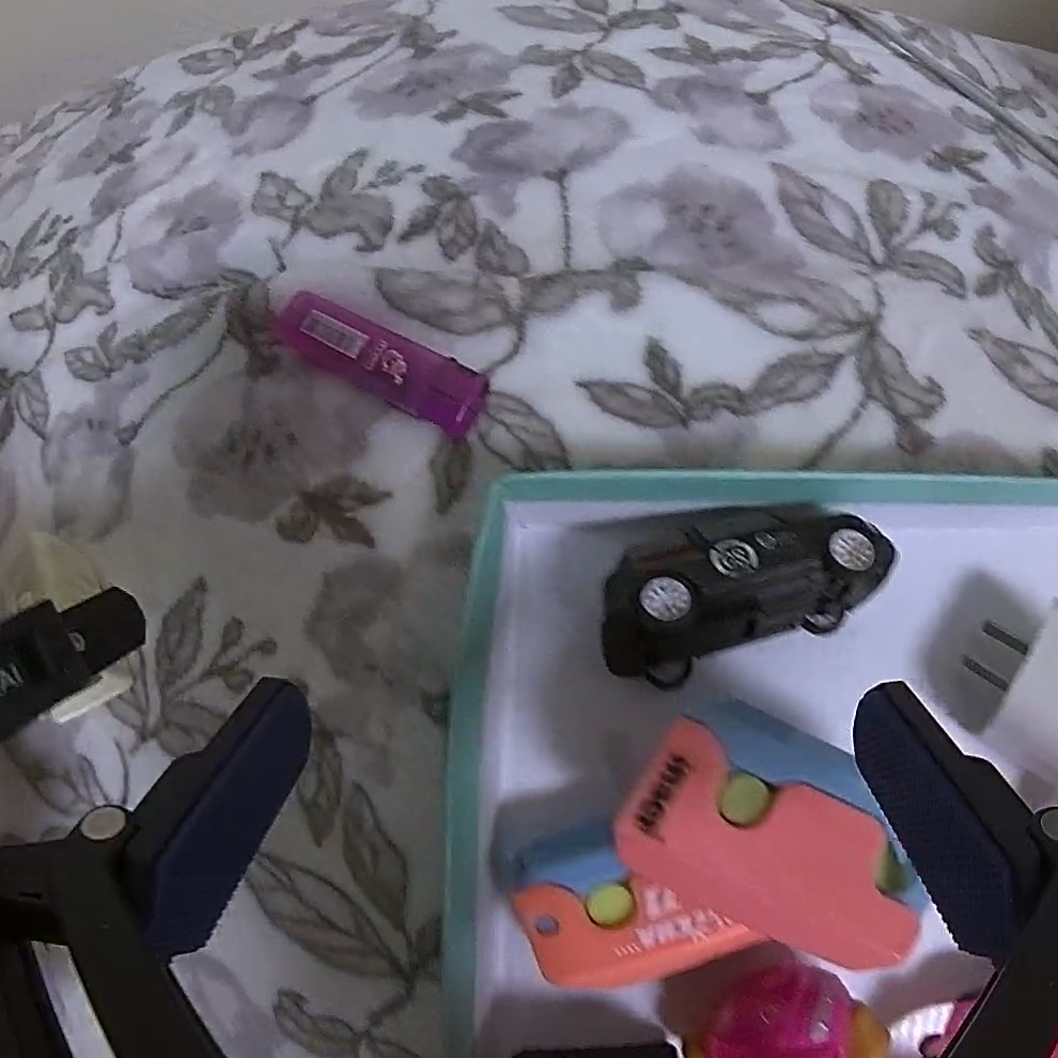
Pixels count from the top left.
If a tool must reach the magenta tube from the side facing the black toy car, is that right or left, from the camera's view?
right
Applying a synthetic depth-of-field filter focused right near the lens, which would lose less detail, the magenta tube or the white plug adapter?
the white plug adapter
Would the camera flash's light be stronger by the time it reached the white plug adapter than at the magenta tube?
yes
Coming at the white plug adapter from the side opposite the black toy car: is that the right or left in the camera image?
right
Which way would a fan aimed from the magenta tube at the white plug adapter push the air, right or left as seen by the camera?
right
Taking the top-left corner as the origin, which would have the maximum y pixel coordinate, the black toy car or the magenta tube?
the black toy car
